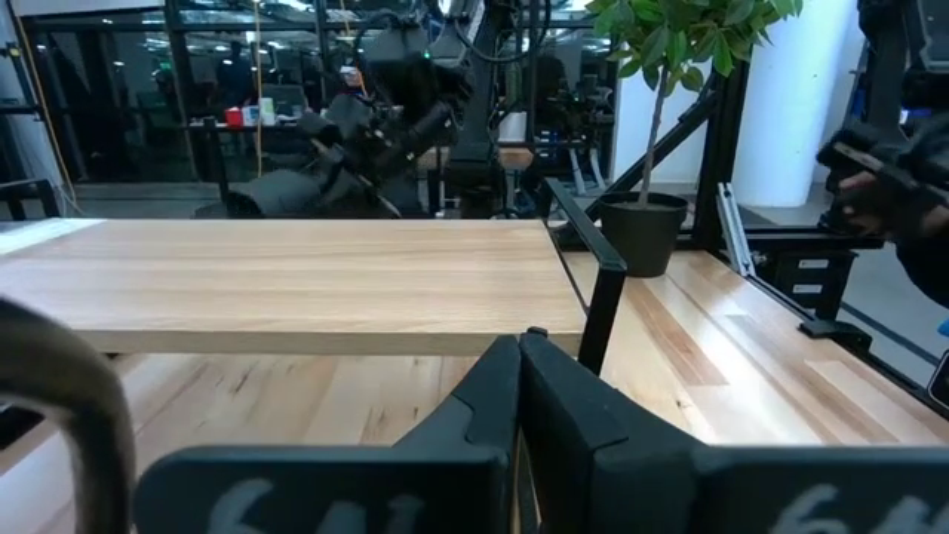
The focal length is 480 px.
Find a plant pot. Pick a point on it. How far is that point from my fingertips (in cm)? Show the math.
Where the fingertips would meet: pixel (522, 355), depth: about 11.0 cm
Plant pot: pixel (641, 227), depth: about 62.0 cm
Ahead = object depth - fingertip depth = 62.0 - 11.0 = 51.0 cm
Right of the fingertips: about 20.0 cm
Down from the fingertips: about -7.6 cm
Total distance = sqrt(ahead^2 + right^2 + down^2) = sqrt(51.0^2 + 20.0^2 + (-7.6)^2) = 55.3 cm
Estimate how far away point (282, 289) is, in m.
0.228
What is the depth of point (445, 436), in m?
0.061
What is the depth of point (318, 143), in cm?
52.5
